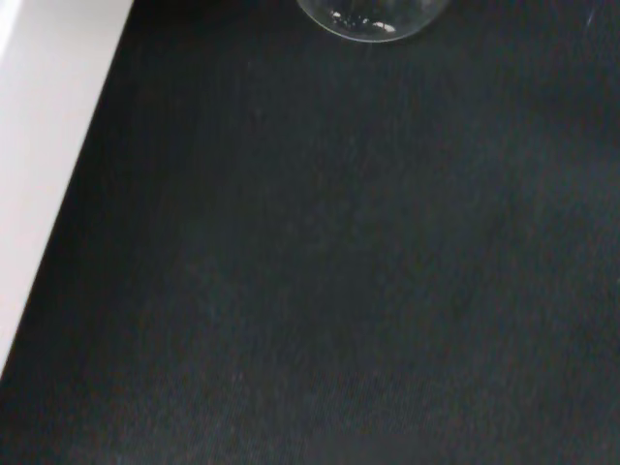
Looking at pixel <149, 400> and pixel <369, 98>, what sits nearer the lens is pixel <149, 400>.
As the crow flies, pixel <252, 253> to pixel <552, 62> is 10.5 cm.
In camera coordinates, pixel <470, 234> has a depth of 16.3 cm.
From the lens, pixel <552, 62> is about 17.6 cm away.
